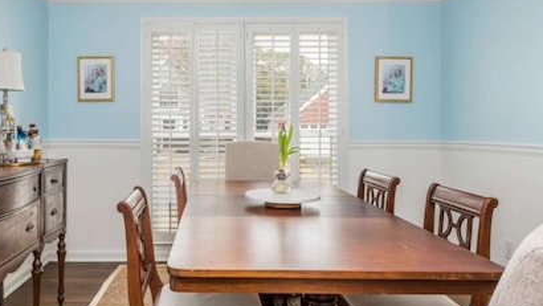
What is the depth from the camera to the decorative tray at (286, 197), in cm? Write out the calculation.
Edges: (245, 196), (319, 199)
Actual span across the line of sight ~ 34.6 cm
Span in pixels = sqrt((319 - 245)**2 + (199 - 196)**2) = 74 px
Focal length ~ 470 px
Depth = focal length * actual span / span in pixels = 470 * 34.6 / 74 = 219.8 cm
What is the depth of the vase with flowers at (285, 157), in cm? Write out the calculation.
Edges: (289, 123), (283, 193)
Actual span across the line of sight ~ 33.2 cm
Span in pixels = sqrt((289 - 283)**2 + (193 - 123)**2) = 70 px
Depth = focal length * actual span / span in pixels = 470 * 33.2 / 70 = 222.9 cm
